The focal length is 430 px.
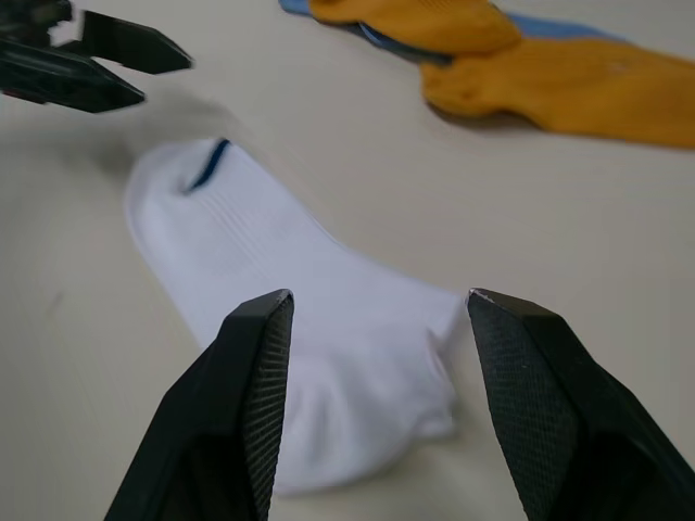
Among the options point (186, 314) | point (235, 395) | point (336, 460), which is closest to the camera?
point (235, 395)

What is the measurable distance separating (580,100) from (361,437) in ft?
0.708

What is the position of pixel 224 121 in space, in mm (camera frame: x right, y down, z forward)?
(-86, -97, 297)

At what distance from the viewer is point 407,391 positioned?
160mm

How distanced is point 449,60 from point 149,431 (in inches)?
11.47

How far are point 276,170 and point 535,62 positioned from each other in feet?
0.562

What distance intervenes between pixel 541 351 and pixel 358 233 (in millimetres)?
151

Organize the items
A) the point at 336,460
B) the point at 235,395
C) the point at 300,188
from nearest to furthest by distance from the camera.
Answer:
the point at 235,395 → the point at 336,460 → the point at 300,188

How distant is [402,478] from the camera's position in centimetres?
14.2

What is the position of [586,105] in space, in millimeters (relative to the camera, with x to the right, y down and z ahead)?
(134, -86, 234)

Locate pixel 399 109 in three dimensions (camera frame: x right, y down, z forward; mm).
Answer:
(34, -98, 274)

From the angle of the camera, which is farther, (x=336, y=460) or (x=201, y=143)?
(x=201, y=143)

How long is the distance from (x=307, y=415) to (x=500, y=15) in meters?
0.271

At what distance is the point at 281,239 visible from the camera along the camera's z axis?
0.218 metres

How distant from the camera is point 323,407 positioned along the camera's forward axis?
161mm

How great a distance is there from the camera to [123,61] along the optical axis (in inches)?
11.05

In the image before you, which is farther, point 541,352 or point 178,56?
point 178,56

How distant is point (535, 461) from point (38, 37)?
306 millimetres

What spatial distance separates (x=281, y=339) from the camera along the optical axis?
89 millimetres

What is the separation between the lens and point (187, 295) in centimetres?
20.7

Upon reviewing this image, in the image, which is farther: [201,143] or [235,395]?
[201,143]

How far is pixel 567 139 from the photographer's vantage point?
9.10 inches

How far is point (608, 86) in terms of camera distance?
234mm
